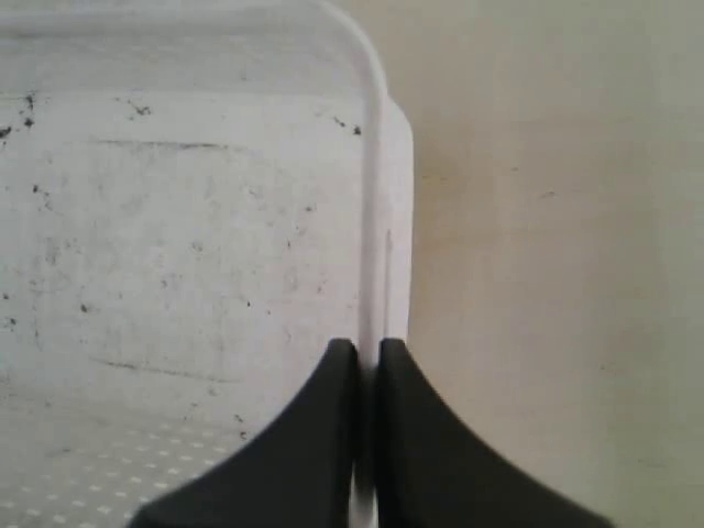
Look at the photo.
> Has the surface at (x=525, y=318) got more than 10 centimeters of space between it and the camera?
Yes
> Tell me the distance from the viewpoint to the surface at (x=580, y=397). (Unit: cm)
24.7 centimeters
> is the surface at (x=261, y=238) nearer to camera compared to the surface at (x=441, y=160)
Yes
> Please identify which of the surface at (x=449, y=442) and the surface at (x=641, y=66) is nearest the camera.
The surface at (x=449, y=442)
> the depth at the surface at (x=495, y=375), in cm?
24.8 centimeters
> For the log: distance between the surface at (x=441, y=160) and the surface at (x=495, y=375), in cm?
10.2 centimeters
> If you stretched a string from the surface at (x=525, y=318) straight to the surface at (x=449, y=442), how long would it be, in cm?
18.5 centimeters
